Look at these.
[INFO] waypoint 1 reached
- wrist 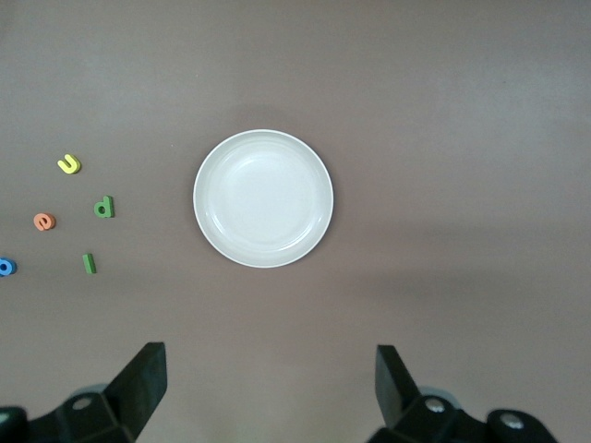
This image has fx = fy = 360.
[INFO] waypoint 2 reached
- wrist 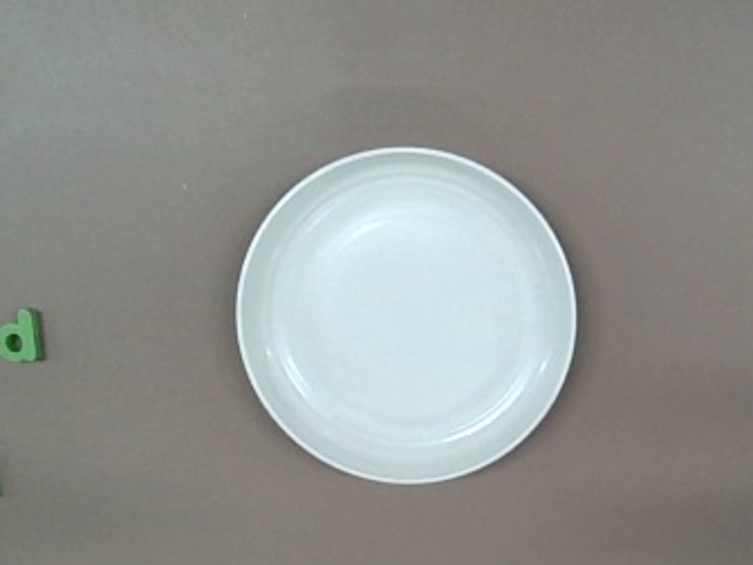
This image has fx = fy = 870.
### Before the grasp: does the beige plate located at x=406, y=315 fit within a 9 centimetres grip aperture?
No.

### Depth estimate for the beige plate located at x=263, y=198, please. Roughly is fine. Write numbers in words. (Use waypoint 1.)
Fifty-three centimetres.

